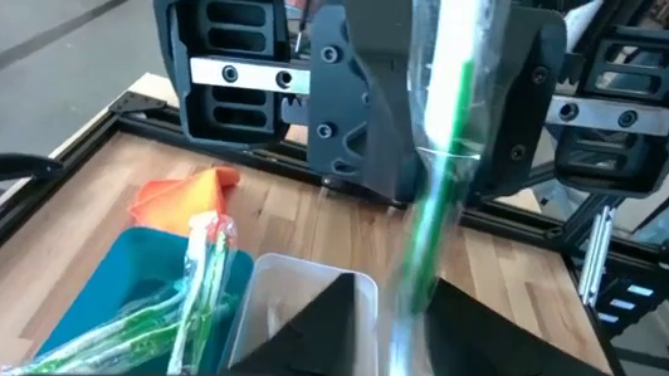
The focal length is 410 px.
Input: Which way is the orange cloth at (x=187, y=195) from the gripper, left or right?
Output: The answer is left.
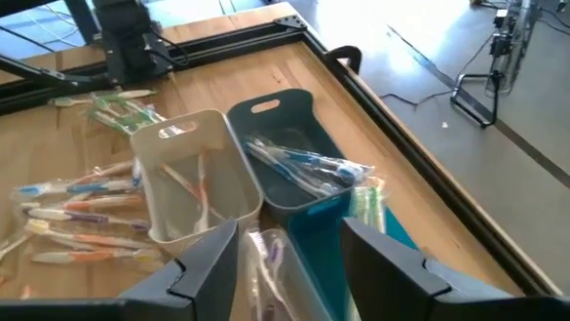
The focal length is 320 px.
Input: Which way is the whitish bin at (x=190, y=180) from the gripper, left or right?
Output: The answer is left.
